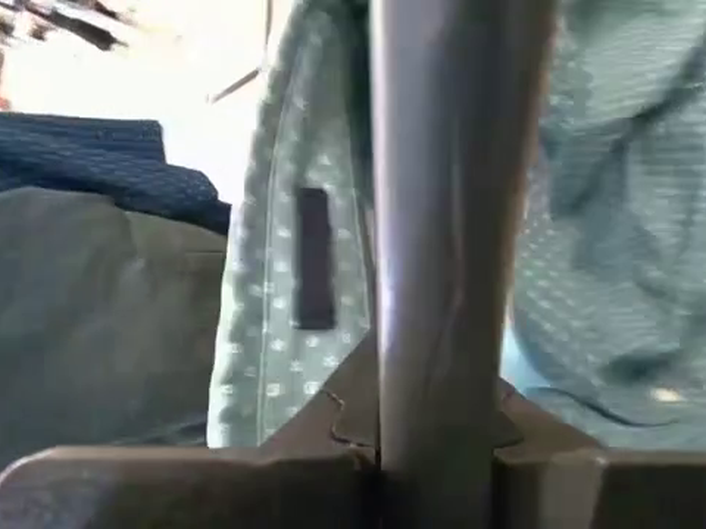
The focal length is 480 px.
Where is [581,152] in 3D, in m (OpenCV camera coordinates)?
(0.159, -0.078, 0.330)

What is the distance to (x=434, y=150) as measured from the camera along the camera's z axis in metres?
0.049

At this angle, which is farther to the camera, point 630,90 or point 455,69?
point 630,90

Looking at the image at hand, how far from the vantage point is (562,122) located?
339 millimetres

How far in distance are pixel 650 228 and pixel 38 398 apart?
1.712ft

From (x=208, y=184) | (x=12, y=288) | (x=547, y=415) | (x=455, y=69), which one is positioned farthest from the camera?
(x=208, y=184)

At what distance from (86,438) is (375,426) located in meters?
0.498

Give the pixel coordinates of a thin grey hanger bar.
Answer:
(446, 221)

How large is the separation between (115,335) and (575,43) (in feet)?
1.641

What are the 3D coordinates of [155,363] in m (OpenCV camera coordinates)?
(-0.212, 0.107, 0.507)

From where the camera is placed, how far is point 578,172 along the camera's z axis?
332 mm

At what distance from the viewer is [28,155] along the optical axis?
1.800 ft

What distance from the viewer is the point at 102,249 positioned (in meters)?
0.504

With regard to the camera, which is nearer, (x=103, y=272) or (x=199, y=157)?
(x=103, y=272)

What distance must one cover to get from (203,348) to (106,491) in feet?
1.766

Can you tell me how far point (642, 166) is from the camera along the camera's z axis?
1.008ft

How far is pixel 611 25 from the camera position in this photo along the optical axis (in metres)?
0.353

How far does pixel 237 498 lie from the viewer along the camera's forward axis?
0.036 meters
